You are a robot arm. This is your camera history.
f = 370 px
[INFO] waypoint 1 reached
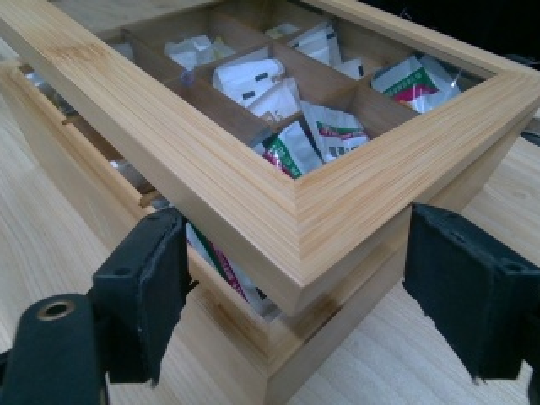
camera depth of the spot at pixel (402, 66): 23.2 cm.
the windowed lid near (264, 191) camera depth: 9.3 cm.
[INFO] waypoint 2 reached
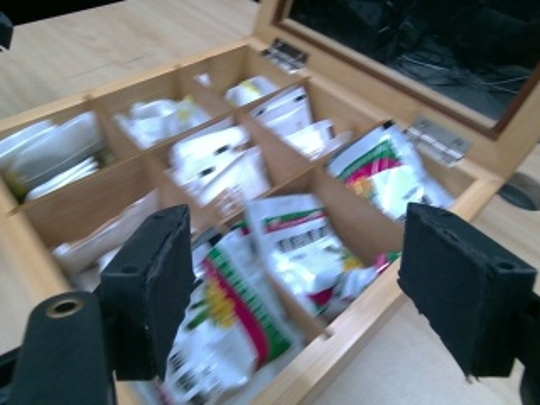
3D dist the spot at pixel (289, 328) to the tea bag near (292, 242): 4.4 cm.
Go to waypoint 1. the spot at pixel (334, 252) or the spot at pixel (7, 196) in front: The spot at pixel (334, 252).
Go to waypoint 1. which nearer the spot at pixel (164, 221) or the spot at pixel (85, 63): The spot at pixel (164, 221).
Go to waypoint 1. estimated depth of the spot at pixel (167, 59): 21.7 cm.
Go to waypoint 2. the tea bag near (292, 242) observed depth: 19.1 cm.
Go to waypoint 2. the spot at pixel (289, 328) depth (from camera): 16.8 cm.
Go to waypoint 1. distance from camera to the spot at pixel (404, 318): 19.8 cm.
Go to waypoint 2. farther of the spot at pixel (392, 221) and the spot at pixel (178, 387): The spot at pixel (392, 221).
